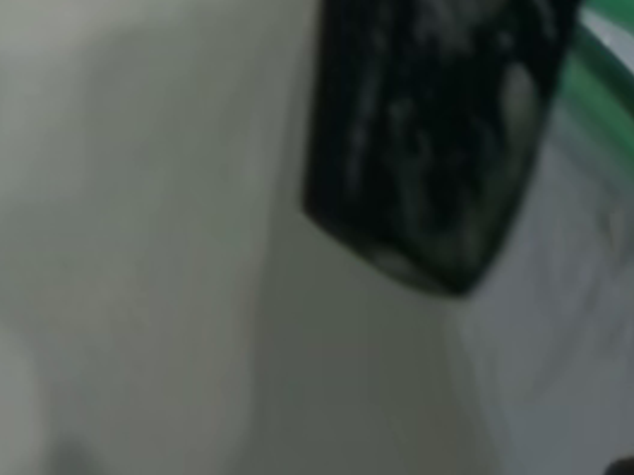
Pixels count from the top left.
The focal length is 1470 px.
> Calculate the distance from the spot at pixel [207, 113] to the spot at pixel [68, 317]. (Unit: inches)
It comes to 2.0 in.
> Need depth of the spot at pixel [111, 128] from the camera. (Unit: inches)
Looks like 10.3 in.
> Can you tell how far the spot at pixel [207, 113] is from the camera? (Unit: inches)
Depth: 10.6 in.
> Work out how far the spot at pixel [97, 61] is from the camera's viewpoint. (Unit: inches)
I'd estimate 10.6 in.
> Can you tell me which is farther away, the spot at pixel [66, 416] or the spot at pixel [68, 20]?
The spot at pixel [68, 20] is further.
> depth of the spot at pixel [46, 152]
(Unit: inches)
Depth: 10.1 in.
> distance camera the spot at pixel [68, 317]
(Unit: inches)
9.4 in from the camera.
